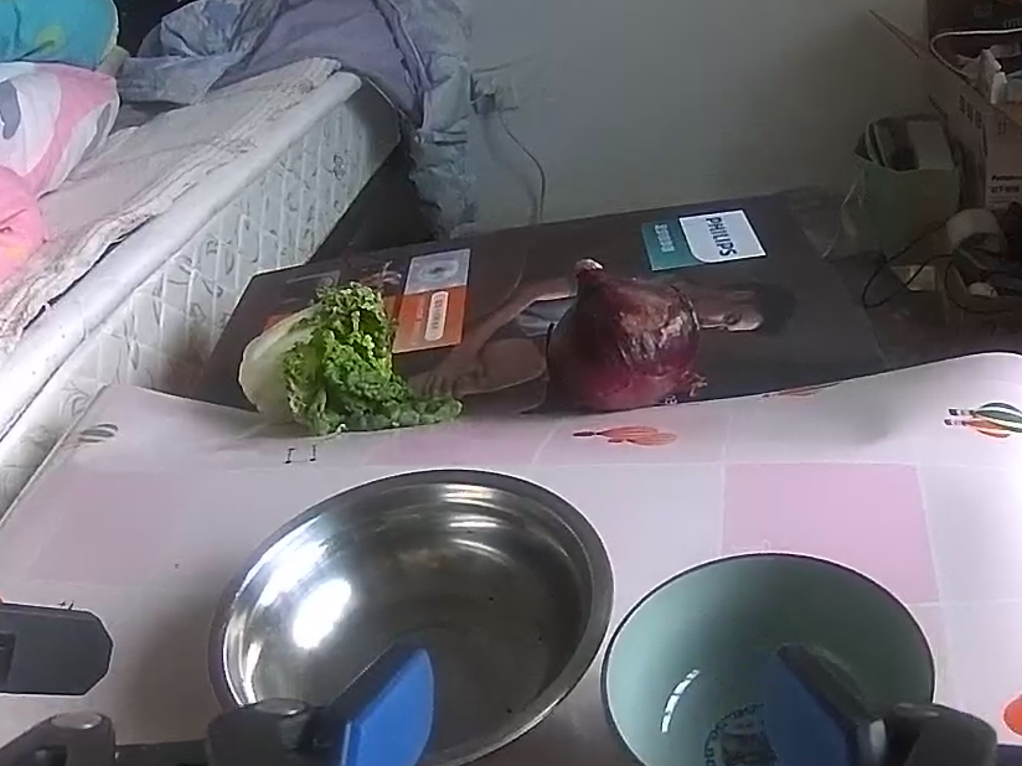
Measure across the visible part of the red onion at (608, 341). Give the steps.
Real size ≈ 9.2 cm
Edge pixels: (557, 326), (693, 367)
Size in pixels = √((693 − 557)² + (367 − 326)²) = 142 px
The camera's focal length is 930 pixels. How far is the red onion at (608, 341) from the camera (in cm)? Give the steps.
Distance = focal length × real size / size in pixels = 930 × 9.2 / 142 = 60.3 cm
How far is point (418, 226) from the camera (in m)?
1.79
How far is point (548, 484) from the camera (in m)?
0.49
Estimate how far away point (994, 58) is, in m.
1.29
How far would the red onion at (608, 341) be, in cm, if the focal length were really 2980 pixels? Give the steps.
Distance = focal length × real size / size in pixels = 2980 × 9.2 / 142 = 193.1 cm
